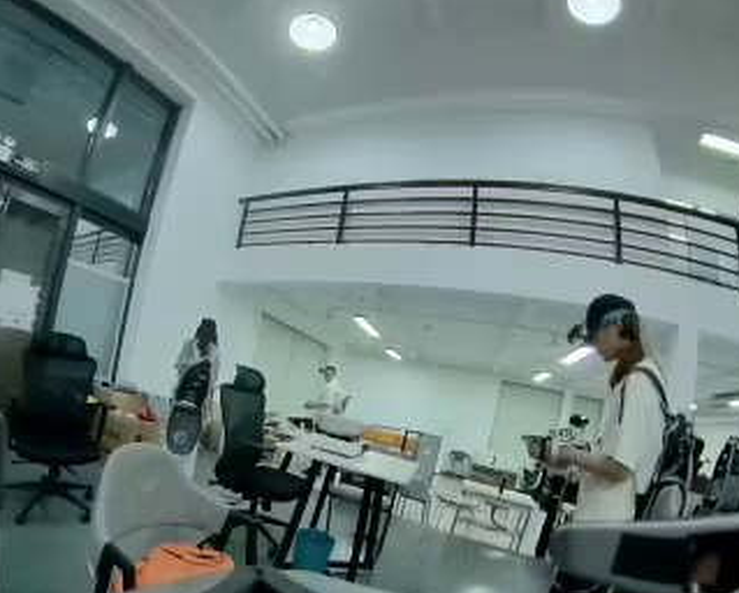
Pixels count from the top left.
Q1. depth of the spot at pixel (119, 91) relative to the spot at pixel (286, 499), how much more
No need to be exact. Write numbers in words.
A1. one hundred sixty-four centimetres

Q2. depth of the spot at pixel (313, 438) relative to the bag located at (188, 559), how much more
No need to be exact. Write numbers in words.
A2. one hundred nine centimetres

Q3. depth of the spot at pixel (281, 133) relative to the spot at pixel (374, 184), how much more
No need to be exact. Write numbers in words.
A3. seventy-four centimetres

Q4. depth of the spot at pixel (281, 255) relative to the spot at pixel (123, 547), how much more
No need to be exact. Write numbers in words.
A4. three hundred eighty-one centimetres

